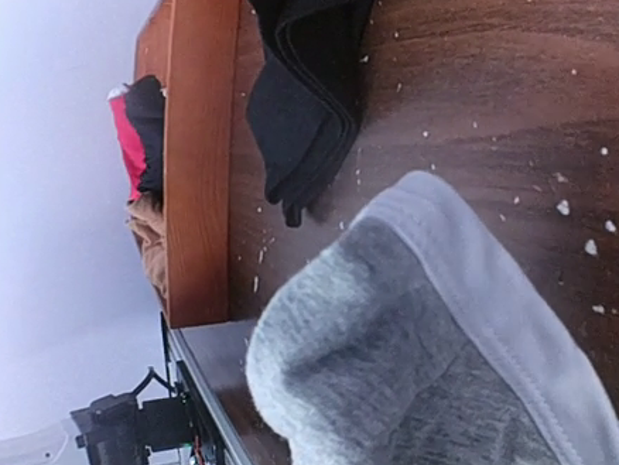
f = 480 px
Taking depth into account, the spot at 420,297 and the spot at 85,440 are 48.4 cm apart.
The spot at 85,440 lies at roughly 44.8 cm from the camera.
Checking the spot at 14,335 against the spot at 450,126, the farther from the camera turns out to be the spot at 14,335.
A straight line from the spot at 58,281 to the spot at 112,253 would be 9.7 cm long.
